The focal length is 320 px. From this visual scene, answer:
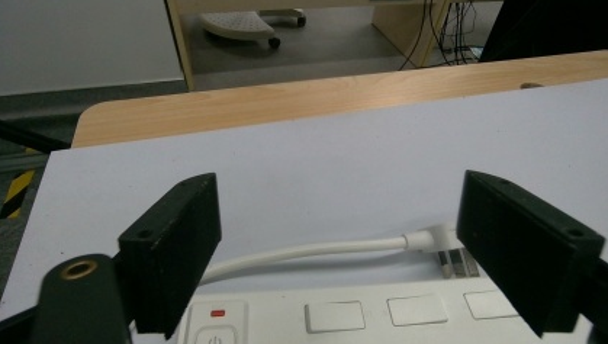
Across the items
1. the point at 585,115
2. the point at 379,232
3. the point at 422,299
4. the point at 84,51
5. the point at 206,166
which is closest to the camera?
the point at 422,299

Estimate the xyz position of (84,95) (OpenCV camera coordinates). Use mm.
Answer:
(-836, -293, 1194)

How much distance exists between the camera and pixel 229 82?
1.400 m

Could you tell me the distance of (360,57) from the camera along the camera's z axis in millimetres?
1630

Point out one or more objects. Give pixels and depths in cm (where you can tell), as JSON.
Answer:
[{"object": "strip", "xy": [346, 317], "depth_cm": 16.0}, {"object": "cable", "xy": [309, 251]}]

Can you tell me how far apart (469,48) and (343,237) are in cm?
180.0

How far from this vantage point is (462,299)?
17.1 cm

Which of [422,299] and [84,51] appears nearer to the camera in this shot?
[422,299]

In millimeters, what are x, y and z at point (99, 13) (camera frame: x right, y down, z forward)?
(-667, -515, 1018)

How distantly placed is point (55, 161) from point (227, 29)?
57.38 inches

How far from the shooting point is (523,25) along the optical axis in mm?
1161

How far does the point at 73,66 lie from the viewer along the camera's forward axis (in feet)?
3.651

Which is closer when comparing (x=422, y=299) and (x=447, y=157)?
(x=422, y=299)

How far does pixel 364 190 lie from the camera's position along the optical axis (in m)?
0.252

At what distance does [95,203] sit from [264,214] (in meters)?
0.122

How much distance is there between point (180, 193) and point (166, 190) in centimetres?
16.8

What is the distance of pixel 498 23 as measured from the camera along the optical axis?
1.240 metres

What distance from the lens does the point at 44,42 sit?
1.039 metres
